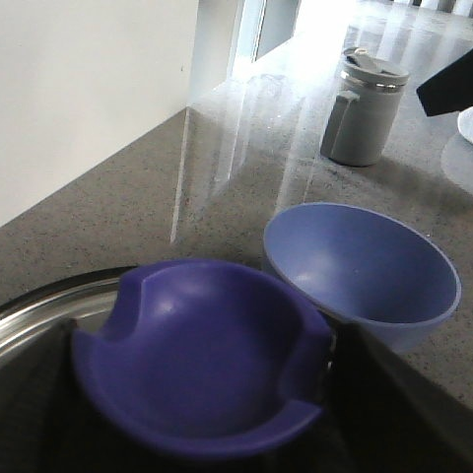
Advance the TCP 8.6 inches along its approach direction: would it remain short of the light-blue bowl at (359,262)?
Yes

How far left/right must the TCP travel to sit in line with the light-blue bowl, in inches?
5.5 right

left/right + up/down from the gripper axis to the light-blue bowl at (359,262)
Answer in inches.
5.5 right, then 4.8 down

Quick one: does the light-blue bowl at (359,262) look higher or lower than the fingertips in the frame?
Higher

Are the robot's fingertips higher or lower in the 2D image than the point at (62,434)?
Higher

